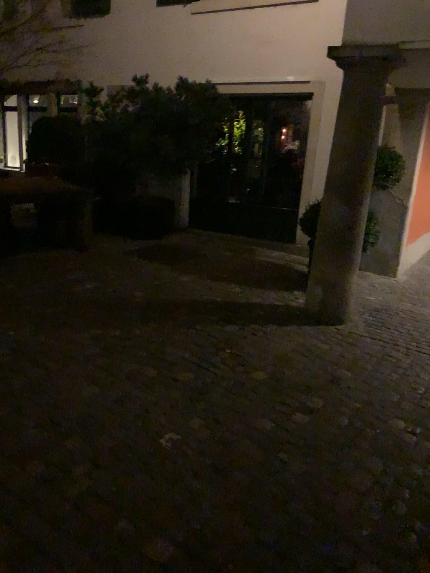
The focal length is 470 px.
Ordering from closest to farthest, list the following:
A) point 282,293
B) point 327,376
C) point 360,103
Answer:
point 327,376
point 360,103
point 282,293

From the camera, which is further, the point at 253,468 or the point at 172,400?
the point at 172,400

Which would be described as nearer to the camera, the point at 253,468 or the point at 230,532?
the point at 230,532

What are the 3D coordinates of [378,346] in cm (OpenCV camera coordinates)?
(130, 53, 375)

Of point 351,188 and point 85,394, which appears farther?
point 351,188

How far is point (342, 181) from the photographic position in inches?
154

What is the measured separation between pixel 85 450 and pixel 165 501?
49 cm

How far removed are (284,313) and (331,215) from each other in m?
0.95

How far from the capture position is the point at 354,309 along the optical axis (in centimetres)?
451

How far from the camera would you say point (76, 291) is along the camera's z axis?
4277mm

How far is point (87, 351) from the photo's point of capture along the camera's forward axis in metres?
3.17

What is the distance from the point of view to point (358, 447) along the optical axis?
2.45m

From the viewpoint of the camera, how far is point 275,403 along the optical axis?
2803 mm

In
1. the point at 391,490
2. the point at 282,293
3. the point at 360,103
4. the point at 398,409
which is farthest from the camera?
the point at 282,293

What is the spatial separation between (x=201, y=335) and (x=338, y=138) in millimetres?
1935

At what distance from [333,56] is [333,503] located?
3185 mm

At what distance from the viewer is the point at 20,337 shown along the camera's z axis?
10.7 feet

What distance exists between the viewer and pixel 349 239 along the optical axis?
158 inches

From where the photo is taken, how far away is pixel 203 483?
2.08 m

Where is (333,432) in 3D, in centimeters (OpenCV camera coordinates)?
(65, 82, 256)

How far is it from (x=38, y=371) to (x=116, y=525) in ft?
4.26

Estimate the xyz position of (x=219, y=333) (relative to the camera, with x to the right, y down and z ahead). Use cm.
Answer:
(4, 41, 369)

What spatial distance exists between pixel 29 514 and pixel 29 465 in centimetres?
28
